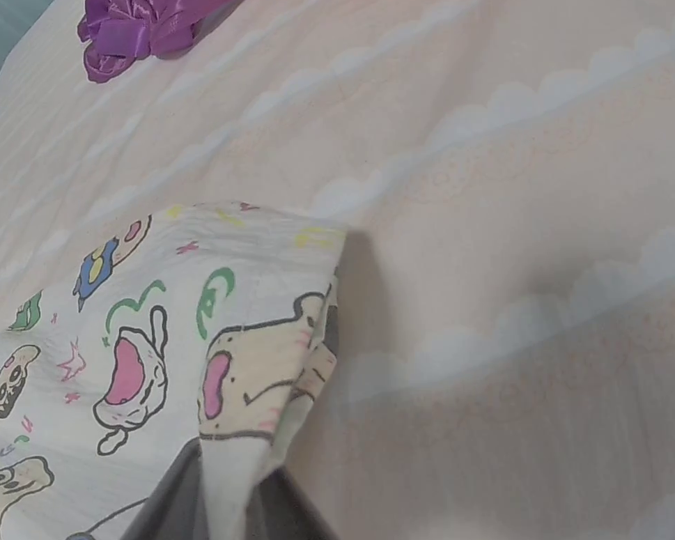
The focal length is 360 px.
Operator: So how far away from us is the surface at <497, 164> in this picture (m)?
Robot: I'd estimate 0.13 meters.
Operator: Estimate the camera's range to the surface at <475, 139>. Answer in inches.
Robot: 6 inches, roughly.
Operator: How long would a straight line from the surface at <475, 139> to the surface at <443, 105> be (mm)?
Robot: About 22 millimeters, straight-line.
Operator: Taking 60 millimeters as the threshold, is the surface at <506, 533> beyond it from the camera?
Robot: Yes.
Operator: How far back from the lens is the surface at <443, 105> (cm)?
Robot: It's 15 centimeters away.
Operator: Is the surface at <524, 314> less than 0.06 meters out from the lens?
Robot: No.
